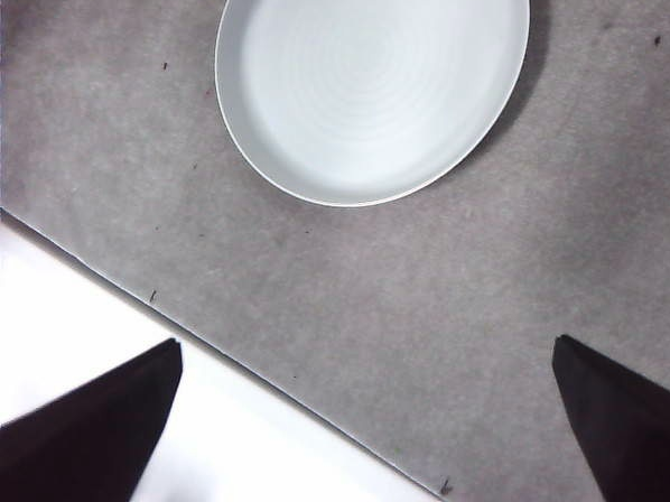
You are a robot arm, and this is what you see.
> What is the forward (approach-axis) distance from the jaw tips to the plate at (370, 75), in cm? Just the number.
20.2
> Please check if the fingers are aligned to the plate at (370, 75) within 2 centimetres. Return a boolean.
False
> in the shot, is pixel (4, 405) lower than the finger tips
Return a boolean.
True
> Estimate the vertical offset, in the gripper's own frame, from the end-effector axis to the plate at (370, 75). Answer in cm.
up: 5.0
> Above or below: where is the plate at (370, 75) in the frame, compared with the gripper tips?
Above
